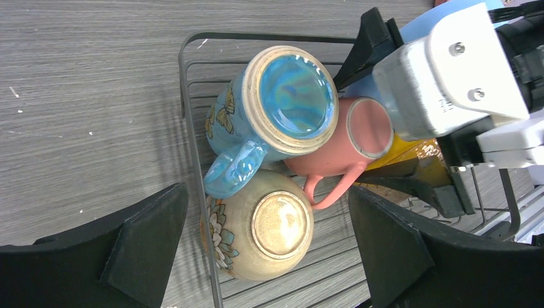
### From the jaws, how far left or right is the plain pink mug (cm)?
7.9 cm to the right

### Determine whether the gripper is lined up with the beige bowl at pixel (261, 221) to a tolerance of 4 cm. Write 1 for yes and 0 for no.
0

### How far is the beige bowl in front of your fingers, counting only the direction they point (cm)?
2.6 cm

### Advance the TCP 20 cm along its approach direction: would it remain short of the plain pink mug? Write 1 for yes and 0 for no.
0

